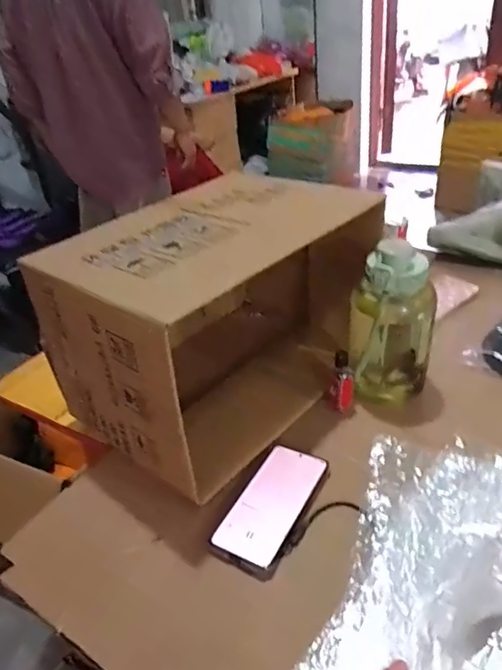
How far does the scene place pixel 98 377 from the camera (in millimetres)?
615

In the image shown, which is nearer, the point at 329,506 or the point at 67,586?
the point at 67,586

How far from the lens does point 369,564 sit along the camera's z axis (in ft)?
1.603

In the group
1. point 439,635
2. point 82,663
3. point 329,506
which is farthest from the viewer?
point 82,663

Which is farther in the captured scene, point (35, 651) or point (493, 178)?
point (493, 178)

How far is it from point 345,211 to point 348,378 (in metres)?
0.234

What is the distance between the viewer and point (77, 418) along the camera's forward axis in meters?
0.777

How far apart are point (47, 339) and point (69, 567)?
302mm

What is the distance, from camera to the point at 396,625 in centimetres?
44.4

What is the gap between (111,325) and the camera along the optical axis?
0.549 metres

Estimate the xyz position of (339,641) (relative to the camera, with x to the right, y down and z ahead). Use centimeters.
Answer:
(7.8, 26.9, 43.5)

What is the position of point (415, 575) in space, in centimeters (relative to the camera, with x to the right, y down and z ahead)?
(15.8, 23.1, 48.1)

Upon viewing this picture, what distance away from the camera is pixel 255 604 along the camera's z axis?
0.491 m

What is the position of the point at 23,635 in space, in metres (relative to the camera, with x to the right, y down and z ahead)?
(-0.527, 0.694, 1.142)

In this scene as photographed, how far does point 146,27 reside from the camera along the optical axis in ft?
5.210

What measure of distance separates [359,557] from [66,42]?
69.04 inches

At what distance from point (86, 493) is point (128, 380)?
0.147 meters

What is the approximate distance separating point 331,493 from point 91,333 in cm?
33.8

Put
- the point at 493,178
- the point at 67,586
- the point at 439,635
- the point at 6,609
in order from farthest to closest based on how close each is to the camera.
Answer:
the point at 493,178 → the point at 6,609 → the point at 67,586 → the point at 439,635

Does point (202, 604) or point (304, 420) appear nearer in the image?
point (202, 604)

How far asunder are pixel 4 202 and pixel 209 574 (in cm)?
230.8

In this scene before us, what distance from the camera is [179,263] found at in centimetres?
58.8

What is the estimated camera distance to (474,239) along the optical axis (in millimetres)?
1083
